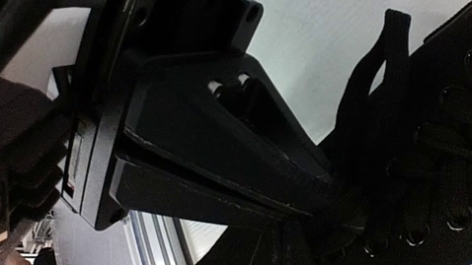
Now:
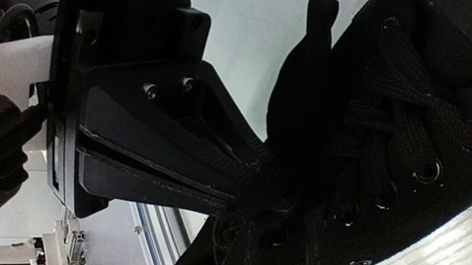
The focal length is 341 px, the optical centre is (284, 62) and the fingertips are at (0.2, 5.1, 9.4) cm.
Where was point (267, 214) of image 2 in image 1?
[339, 230]
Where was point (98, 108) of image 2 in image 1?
[157, 111]
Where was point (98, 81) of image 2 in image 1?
[161, 76]
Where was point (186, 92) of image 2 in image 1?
[241, 91]
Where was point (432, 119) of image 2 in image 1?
out of view
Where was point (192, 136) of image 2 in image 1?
[268, 148]
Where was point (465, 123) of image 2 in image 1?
out of view
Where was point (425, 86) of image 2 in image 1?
out of view
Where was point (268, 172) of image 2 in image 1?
[348, 191]
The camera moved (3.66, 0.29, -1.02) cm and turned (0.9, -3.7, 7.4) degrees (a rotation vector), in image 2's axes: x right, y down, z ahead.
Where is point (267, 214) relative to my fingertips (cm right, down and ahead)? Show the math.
Same point in image 1: (339, 230)
Lens distortion: too large to triangulate
Depth by eye ≈ 10.4 cm
Right of the camera ≈ -0.6 cm
Down from the camera ≈ 5.0 cm
From the fingertips = (right, down, depth) − fingertips = (-0.6, 5.0, 10.4) − (0.2, 5.1, 9.4) = (-0.8, -0.1, 1.0) cm
Is that point where the fingertips would close? maybe
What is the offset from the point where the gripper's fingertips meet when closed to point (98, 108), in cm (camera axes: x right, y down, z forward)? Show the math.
Same point in image 1: (157, 111)
Lens distortion: too large to triangulate
Depth by eye ≈ 10.2 cm
Right of the camera ≈ -6.2 cm
Down from the camera ≈ 1.5 cm
From the fingertips = (right, down, depth) − fingertips = (-6.2, 1.5, 10.2) − (0.2, 5.1, 9.4) = (-6.4, -3.6, 0.8) cm
Is that point where the fingertips would close? no
